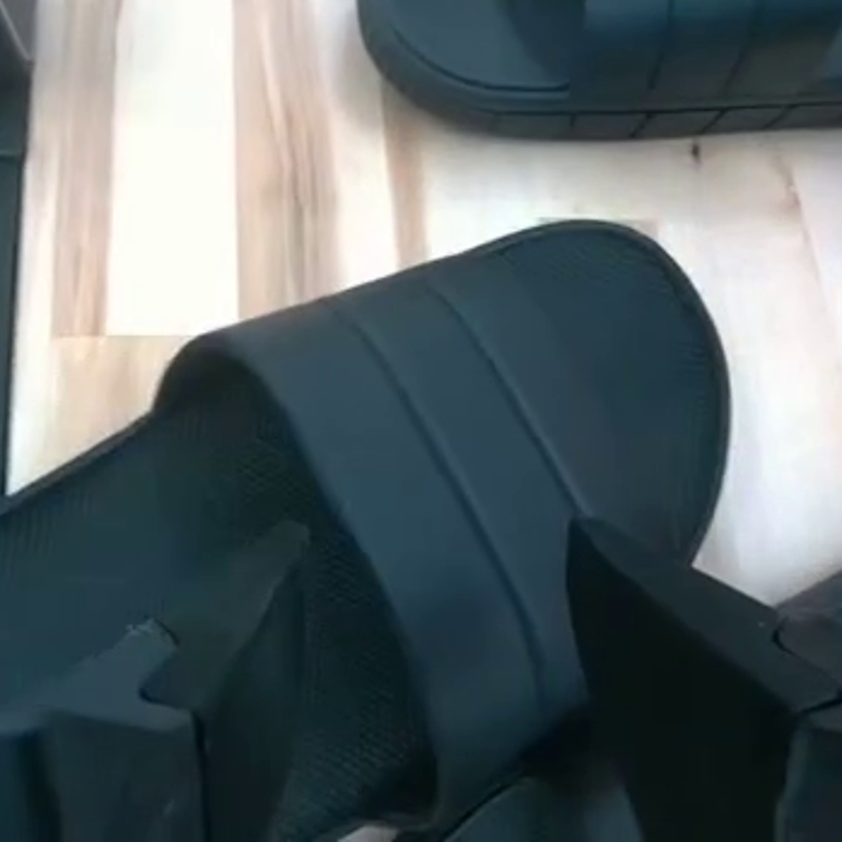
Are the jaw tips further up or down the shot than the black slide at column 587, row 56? Down
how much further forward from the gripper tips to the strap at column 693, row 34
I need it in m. ~0.128 m
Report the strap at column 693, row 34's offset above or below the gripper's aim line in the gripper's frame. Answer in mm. Up: 76 mm
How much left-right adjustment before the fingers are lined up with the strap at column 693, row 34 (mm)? Right: 73 mm
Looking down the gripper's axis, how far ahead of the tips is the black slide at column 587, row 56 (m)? ~0.130 m
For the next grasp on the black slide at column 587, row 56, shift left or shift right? Right
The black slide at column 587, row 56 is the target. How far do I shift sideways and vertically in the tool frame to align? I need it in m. Right: 0.047 m and up: 0.071 m
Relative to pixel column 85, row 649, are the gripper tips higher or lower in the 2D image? Higher
